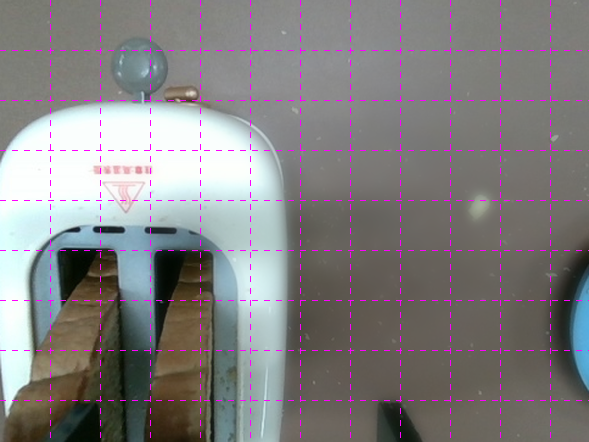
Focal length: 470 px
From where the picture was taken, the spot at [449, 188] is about 365 mm away.
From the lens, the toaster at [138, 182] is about 189 mm away.
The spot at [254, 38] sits 337 mm from the camera.
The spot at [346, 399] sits 390 mm from the camera.
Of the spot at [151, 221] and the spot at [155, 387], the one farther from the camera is the spot at [151, 221].
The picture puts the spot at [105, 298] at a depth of 192 mm.
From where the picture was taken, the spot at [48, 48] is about 327 mm away.
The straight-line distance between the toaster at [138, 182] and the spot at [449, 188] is 253 mm.
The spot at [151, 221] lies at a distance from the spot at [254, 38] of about 196 mm.
